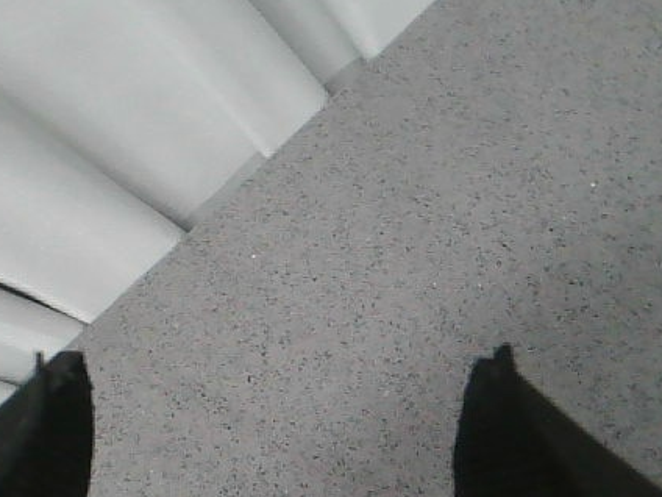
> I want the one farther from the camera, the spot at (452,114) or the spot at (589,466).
spot at (452,114)
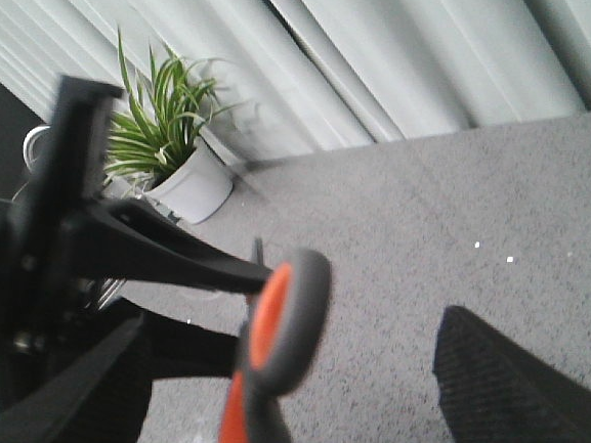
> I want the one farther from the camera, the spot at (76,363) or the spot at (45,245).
spot at (45,245)
